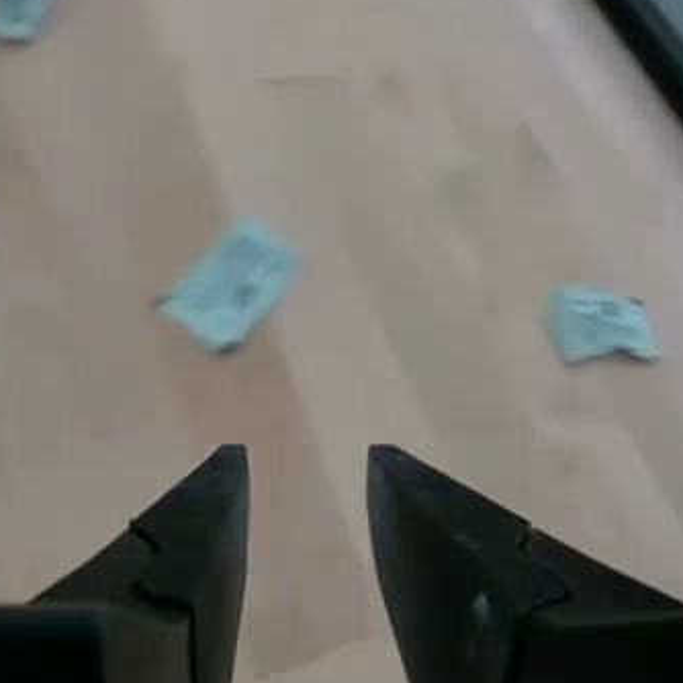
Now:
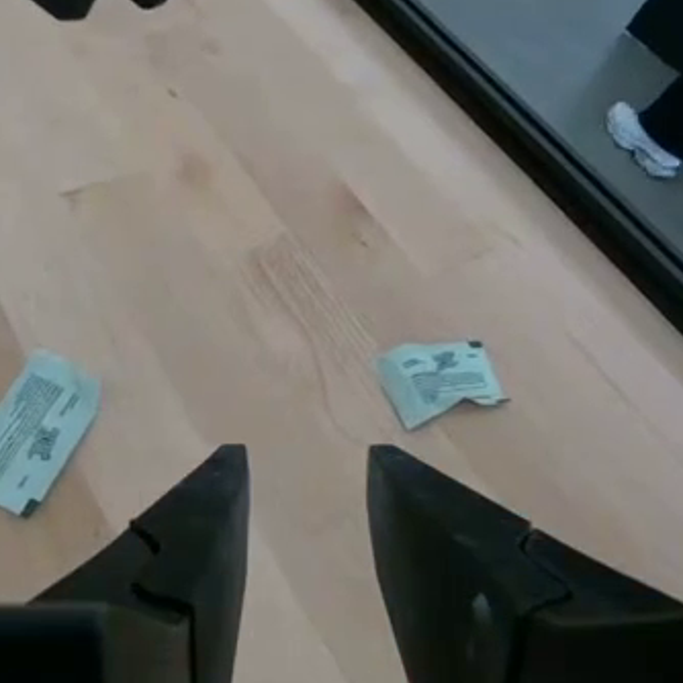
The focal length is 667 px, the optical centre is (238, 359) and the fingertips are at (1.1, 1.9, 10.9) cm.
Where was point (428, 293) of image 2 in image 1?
[599, 244]
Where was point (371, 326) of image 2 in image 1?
[544, 261]
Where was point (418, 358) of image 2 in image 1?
[584, 300]
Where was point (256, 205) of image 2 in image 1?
[450, 129]
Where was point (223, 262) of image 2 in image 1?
[416, 176]
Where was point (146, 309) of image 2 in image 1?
[341, 202]
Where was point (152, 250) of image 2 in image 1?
[350, 150]
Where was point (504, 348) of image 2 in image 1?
[661, 311]
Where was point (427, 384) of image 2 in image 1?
[589, 325]
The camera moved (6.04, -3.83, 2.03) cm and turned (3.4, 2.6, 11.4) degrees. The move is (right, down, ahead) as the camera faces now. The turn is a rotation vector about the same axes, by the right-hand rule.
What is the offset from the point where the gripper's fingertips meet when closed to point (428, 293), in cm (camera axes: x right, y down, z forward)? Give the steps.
Match in image 1: (599, 244)
Lens distortion: small
Corrected for the turn = (599, 244) rotated by (-3.4, -2.6, -11.4) degrees = (532, 223)
Shift in x = 532 - 428 = 104 px
Pixels from centre = 532 - 238 = 294 px
Depth = (focal length * move right - pixels from centre * move ahead) / shift = (667 * 6.04 - 294 * 2.03) / 104 = (4028.68 - 596.82) / 104 = 3431.86 / 104 = 33.0 cm
Right of the camera = (x - centre x) * depth / focal length = (428 - 238) * 33.0 / 667 = 9.4 cm
Down from the camera = (y - centre y) * depth / focal length = (293 - 359) * 33.0 / 667 = -3.3 cm
Offset = (right, down, depth) - fingertips = (9.4, -3.3, 33.0) - (1.1, 1.9, 10.9) = (8.3, -5.2, 22.1) cm
Would closing now pinch that exact spot? no
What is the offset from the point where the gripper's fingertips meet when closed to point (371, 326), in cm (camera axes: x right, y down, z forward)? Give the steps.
Match in image 1: (544, 261)
Lens distortion: small
Corrected for the turn = (544, 261) rotated by (-3.4, -2.6, -11.4) degrees = (485, 249)
Shift in x = 485 - 371 = 114 px
Pixels from centre = 485 - 238 = 247 px
Depth = (focal length * move right - pixels from centre * move ahead) / shift = (667 * 6.04 - 247 * 2.03) / 114 = (4028.68 - 501.41) / 114 = 3527.27 / 114 = 30.9 cm
Right of the camera = (x - centre x) * depth / focal length = (371 - 238) * 30.9 / 667 = 6.2 cm
Down from the camera = (y - centre y) * depth / focal length = (326 - 359) * 30.9 / 667 = -1.5 cm
Offset = (right, down, depth) - fingertips = (6.2, -1.5, 30.9) - (1.1, 1.9, 10.9) = (5.1, -3.4, 20.0) cm
Would closing now pinch that exact spot? no
